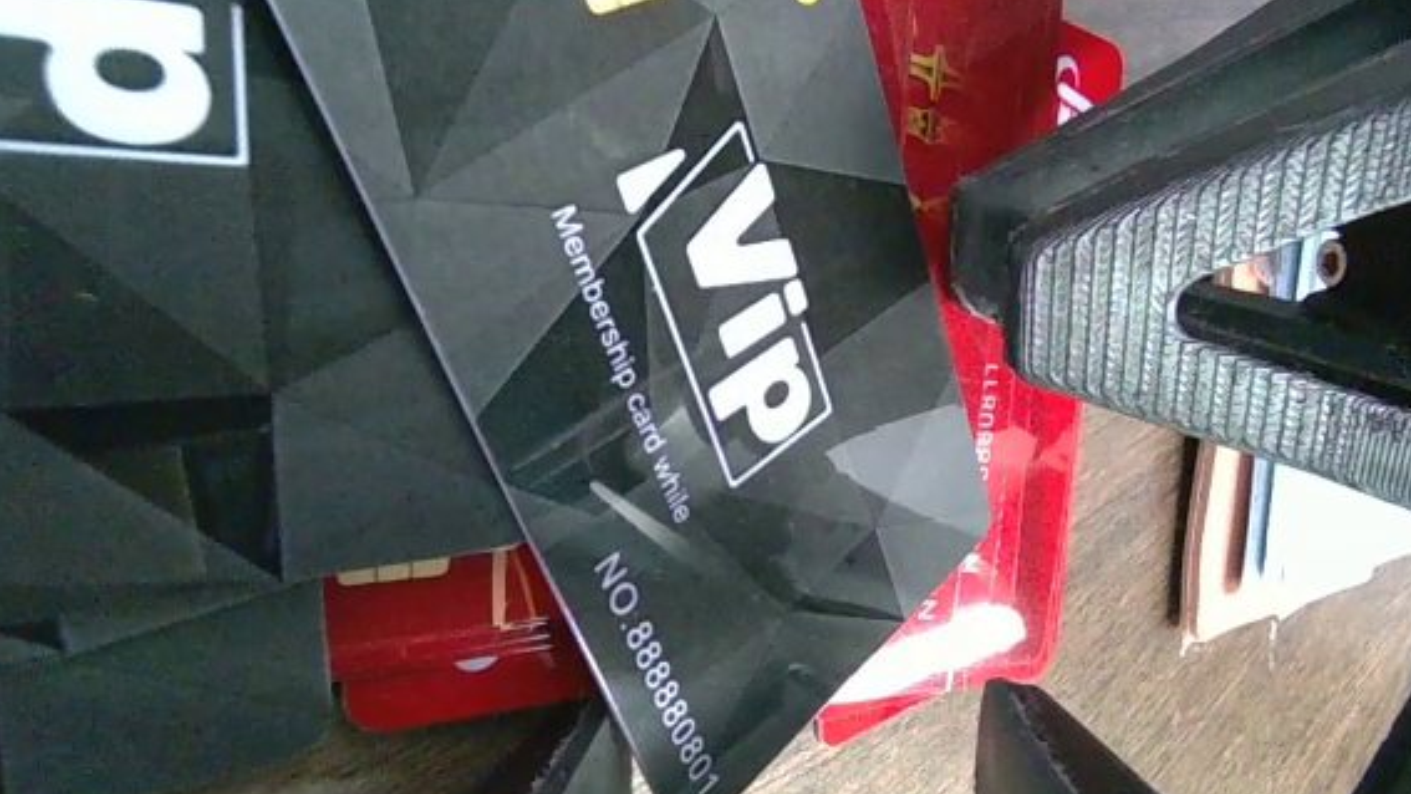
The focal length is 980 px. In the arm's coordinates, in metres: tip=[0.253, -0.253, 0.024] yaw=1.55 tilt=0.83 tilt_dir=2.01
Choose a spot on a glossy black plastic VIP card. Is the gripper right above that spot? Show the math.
Glossy black plastic VIP card: pixel (571, 11)
Spot straight below the gripper: (779, 735)
Gap right in the image ≈ -0.022 m
Gap up in the image ≈ 0.066 m
Image right, in the arm's axes = (cos(yaw), sin(yaw)) = (cos(1.55), sin(1.55)) = (0.021, 1.000)
Image up, in the arm's axes = (-sin(yaw), cos(yaw)) = (-1.000, 0.021)
Move = gap right × image right + gap up × image up = -0.022 × (0.021, 1.000) + 0.066 × (-1.000, 0.021) = (-0.066, -0.021) m
Goal = tip + move = (0.253, -0.253) + (-0.066, -0.021) = (0.187, -0.274) m
Distance to move = √((-0.066)² + (-0.021)²) = 0.069 m
Lined up (within 0.02 m)? 0.069 ≥ 0.02, so no
